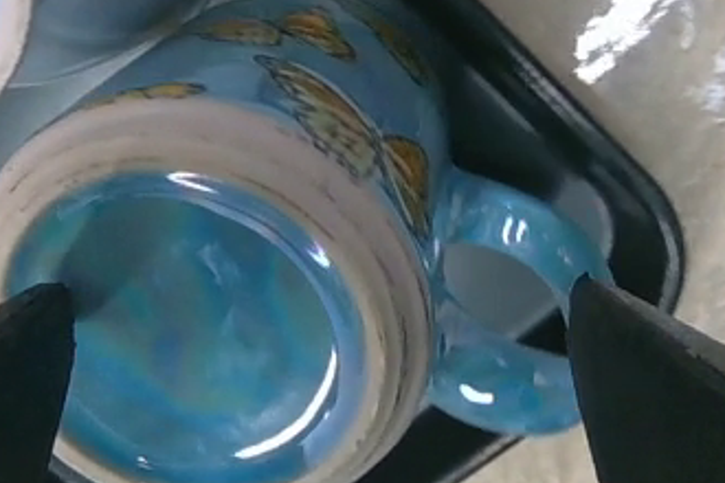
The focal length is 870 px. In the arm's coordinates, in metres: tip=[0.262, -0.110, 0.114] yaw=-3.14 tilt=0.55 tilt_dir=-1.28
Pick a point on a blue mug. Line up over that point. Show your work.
Blue mug: pixel (249, 203)
Spot straight below the gripper: (314, 299)
Offset right in the picture: about -0.007 m
Offset up in the picture: about 0.023 m
Picture right, in the arm's axes = (cos(yaw), sin(yaw)) = (cos(-3.14), sin(-3.14)) = (-1.000, -0.002)
Picture up, in the arm's axes = (-sin(yaw), cos(yaw)) = (0.002, -1.000)
Move = offset right * picture right + offset up * picture up = -0.007 * (-1.000, -0.002) + 0.023 * (0.002, -1.000) = (0.007, -0.023) m
Target = tip + move = (0.262, -0.110) + (0.007, -0.023) = (0.269, -0.133) m
Distance to move = sqrt(0.007^2 + (-0.023)^2) = 0.024 m
Lined up to begin with (within 0.02 m)? 0.024 >= 0.02, so no
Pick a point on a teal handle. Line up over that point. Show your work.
Teal handle: pixel (504, 385)
Spot straight below the gripper: (314, 299)
Offset right in the picture: about 0.035 m
Offset up in the picture: about -0.027 m
Picture right, in the arm's axes = (cos(yaw), sin(yaw)) = (cos(-3.14), sin(-3.14)) = (-1.000, -0.002)
Picture up, in the arm's axes = (-sin(yaw), cos(yaw)) = (0.002, -1.000)
Move = offset right * picture right + offset up * picture up = 0.035 * (-1.000, -0.002) + (-0.027) * (0.002, -1.000) = (-0.035, 0.027) m
Target = tip + move = (0.262, -0.110) + (-0.035, 0.027) = (0.227, -0.083) m
Distance to move = sqrt((-0.035)^2 + 0.027^2) = 0.044 m
Lined up to begin with (within 0.02 m)? 0.044 >= 0.02, so no
